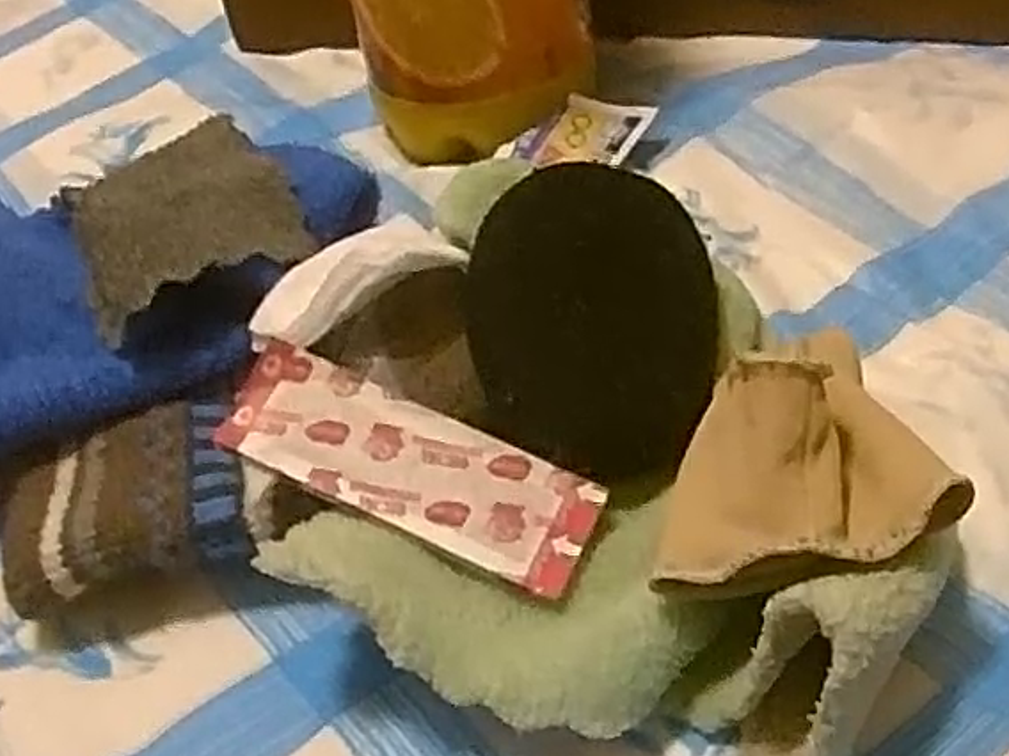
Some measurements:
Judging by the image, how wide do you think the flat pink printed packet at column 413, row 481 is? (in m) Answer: Best guess: 0.029 m.
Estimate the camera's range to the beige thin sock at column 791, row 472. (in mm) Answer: It's about 263 mm away.
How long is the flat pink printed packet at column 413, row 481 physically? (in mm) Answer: I'd guess 90 mm.
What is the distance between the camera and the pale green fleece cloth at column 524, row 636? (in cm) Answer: Somewhere near 29.6 cm.
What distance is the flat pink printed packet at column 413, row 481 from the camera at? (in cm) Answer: Maybe 30.6 cm.
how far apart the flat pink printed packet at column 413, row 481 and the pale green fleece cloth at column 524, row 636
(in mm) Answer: I get 44 mm.
